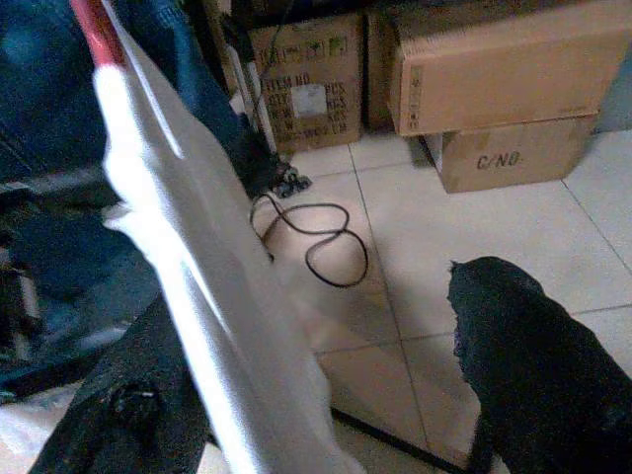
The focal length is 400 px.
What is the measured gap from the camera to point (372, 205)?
104.3cm

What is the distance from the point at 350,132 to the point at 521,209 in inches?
19.81

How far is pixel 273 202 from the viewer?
1.05m

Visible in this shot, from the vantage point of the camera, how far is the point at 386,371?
2.654ft

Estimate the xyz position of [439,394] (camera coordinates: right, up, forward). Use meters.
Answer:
(0.242, -0.311, 0.767)

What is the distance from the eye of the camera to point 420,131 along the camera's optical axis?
884 mm

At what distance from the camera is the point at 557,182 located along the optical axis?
1.03 metres

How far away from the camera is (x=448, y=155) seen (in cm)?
95.3

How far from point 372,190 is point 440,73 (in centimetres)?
36.6

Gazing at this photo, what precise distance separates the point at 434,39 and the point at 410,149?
406 mm

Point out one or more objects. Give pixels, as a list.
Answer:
- shirt (197, 276)

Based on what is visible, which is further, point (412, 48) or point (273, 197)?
point (273, 197)

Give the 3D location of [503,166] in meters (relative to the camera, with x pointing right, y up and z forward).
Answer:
(0.463, 0.164, 0.974)

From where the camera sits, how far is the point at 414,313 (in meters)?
0.87

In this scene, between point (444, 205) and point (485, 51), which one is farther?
point (444, 205)

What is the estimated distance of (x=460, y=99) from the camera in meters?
0.82

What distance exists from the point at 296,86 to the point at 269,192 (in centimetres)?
28.6
